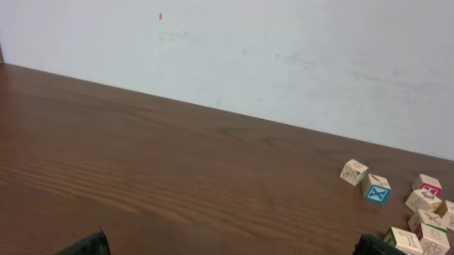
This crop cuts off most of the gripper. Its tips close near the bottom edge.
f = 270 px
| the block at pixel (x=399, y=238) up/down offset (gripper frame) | down: 6.4 inches |
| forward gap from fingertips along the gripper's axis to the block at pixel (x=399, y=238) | 6.8 inches |
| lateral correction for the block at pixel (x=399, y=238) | right: 7.8 inches |
